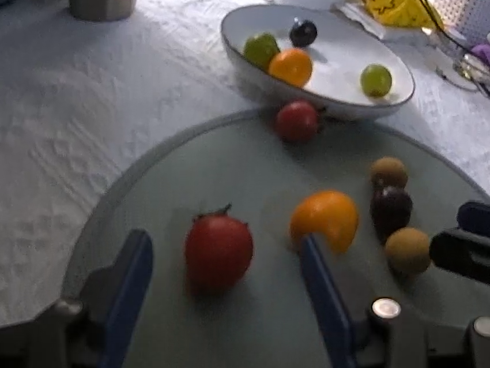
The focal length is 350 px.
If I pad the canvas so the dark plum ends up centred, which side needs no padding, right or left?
left

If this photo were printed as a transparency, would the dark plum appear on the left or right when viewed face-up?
right

